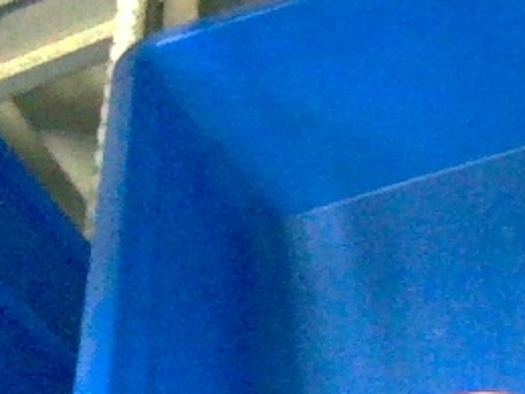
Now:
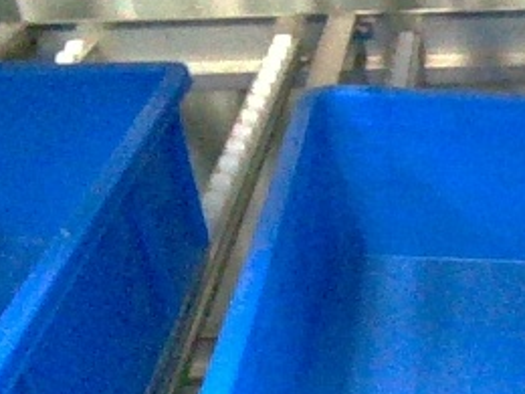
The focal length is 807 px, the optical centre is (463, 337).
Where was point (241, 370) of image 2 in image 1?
out of view
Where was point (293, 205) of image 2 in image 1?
[146, 209]
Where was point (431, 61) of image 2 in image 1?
out of view
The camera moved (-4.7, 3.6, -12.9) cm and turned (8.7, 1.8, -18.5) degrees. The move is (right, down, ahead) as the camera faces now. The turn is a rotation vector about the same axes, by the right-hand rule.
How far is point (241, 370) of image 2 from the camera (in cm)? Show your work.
Match in image 1: out of view, so can't triangulate
Depth by eye: about 42.9 cm
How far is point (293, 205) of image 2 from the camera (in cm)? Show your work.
Match in image 1: (146, 209)
Lens distortion: small
Without the rotation = (146, 209) rotated by (-8.7, -1.8, 18.5) degrees = (161, 233)
Parallax in x = 161 - 293 = -132 px
Pixels from centre = 161 - 463 = -302 px
Depth = (focal length * move right - pixels from centre * move ahead) / parallax = (807 * (-4.7) - (-302) * (-12.9)) / (-132) = (-3792.9 - 3895.8) / (-132) = -7688.7 / (-132) = 58.2 cm
